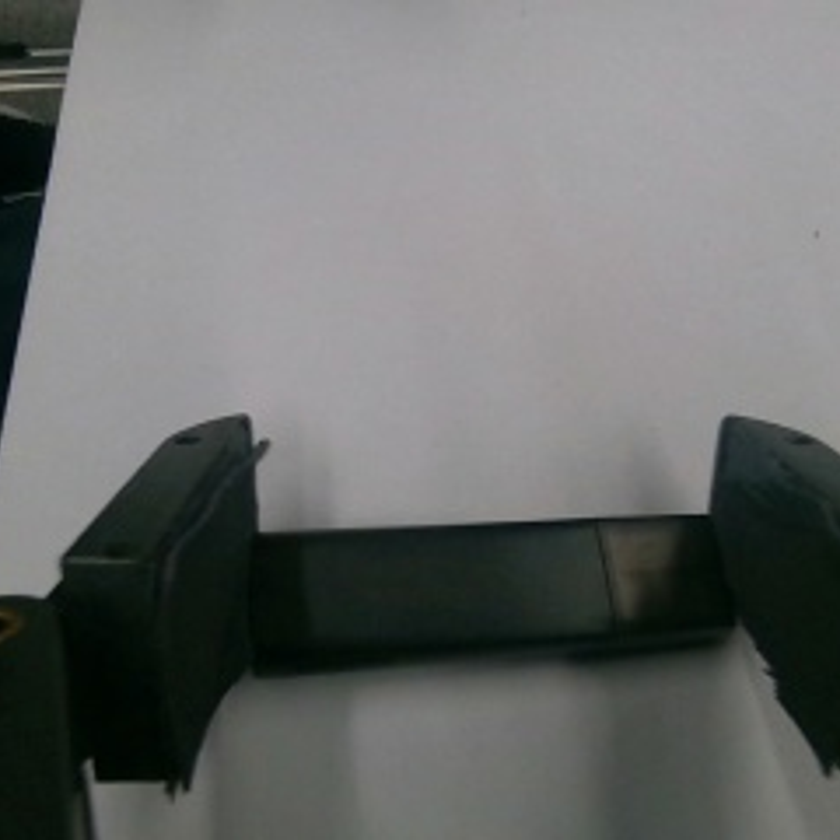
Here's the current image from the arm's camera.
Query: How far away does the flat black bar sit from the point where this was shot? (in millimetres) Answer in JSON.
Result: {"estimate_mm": 86}
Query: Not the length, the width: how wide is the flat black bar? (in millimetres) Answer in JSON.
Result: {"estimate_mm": 15}
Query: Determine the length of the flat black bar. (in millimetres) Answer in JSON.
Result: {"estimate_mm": 54}
